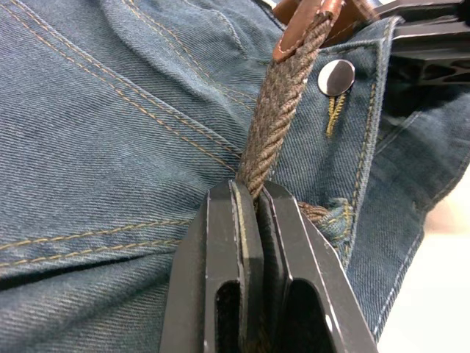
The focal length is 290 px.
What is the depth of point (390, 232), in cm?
13.1
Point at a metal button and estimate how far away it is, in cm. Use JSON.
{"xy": [336, 76], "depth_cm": 11.8}
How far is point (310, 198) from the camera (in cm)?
10.3
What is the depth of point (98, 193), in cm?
9.9
